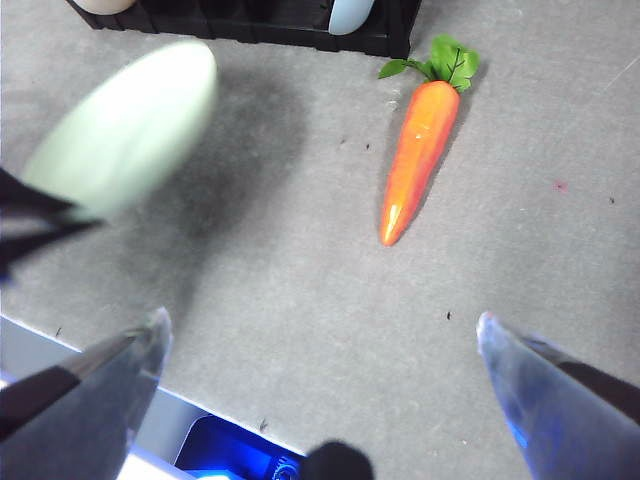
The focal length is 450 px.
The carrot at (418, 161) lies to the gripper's right.
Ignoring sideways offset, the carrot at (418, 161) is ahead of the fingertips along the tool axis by 23.7 cm.
